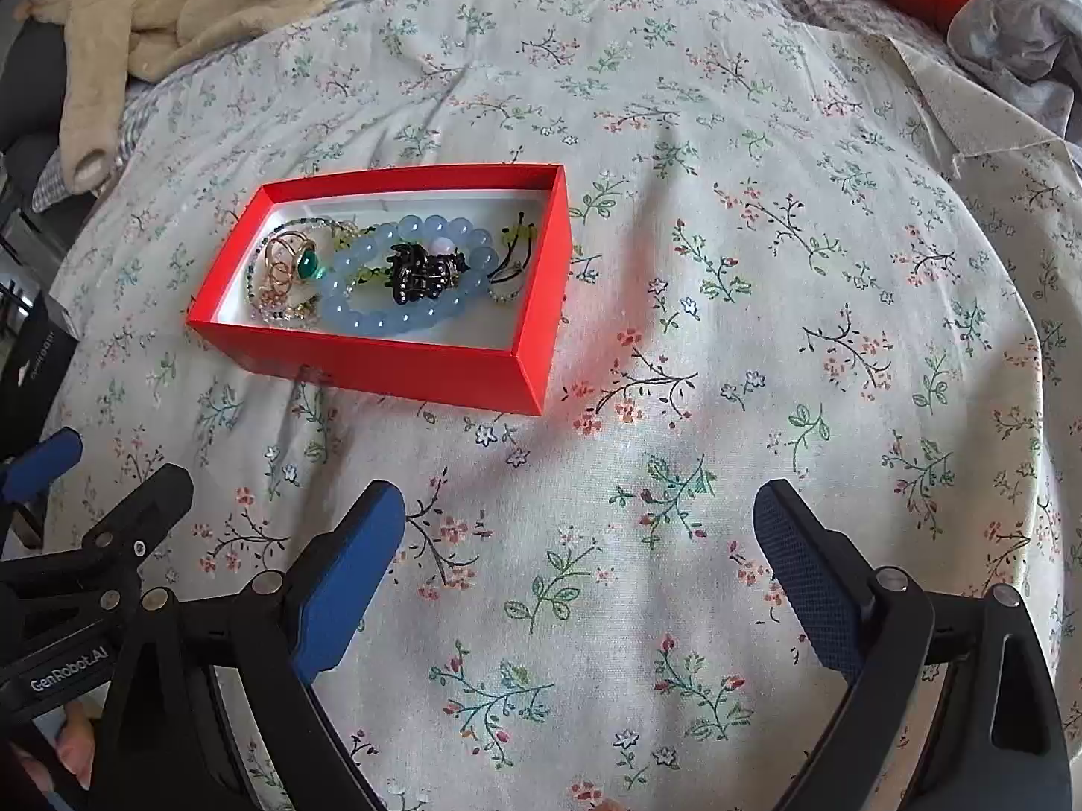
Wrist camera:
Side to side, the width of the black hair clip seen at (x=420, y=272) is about 20 mm.
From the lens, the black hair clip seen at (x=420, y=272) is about 167 mm away.
